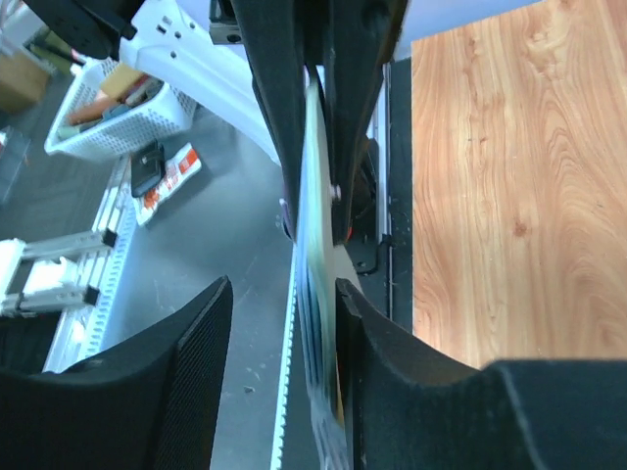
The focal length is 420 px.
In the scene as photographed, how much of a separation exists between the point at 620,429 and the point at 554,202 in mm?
482

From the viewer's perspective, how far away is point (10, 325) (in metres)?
0.846

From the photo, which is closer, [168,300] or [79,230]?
[168,300]

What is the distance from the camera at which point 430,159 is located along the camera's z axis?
0.542 m

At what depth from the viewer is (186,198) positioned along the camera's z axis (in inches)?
28.41

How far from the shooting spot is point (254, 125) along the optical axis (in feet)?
1.355

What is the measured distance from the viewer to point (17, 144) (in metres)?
3.232

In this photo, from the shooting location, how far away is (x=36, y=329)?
2.710 ft

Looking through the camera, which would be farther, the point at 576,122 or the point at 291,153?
the point at 576,122

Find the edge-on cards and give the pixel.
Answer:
[316, 295]

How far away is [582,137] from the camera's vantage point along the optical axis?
0.468 metres

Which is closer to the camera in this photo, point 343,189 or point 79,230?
point 343,189

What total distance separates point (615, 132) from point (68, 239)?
0.875 m

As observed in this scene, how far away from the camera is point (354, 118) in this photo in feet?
0.449

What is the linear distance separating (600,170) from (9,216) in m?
3.487

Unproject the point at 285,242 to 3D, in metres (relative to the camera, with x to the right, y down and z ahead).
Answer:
(-0.039, 0.010, 0.582)

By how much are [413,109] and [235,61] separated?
289 mm

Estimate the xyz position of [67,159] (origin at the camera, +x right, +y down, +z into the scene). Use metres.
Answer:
(-1.750, -0.539, 2.920)
